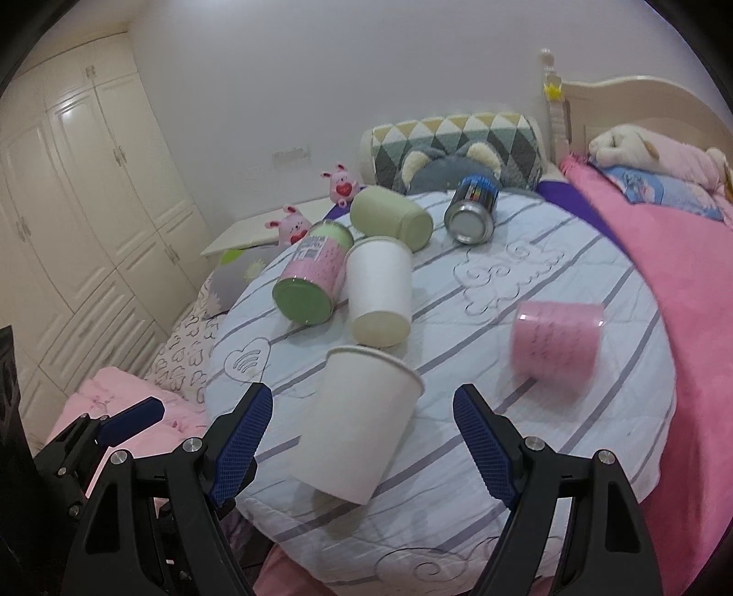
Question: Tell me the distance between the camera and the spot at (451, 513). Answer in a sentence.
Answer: It's about 136 mm away.

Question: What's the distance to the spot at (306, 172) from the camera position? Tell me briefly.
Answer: 1345 mm.

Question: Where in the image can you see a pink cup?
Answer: (557, 342)

